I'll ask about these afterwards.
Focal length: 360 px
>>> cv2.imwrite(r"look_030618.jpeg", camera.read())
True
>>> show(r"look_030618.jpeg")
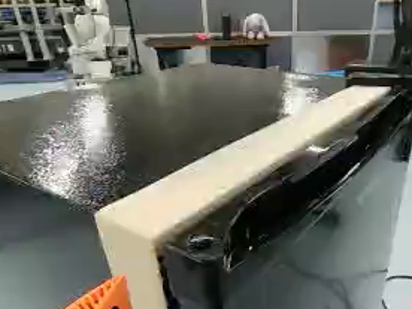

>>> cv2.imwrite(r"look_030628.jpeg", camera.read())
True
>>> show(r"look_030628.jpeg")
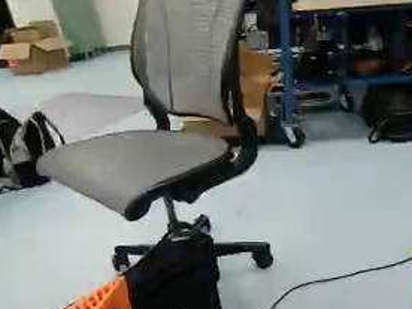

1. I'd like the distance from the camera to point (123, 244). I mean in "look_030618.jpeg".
21 centimeters
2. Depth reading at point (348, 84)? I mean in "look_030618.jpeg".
50 centimeters
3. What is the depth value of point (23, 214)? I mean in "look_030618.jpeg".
28 centimeters
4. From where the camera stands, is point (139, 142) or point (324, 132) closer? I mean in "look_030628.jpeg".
point (139, 142)
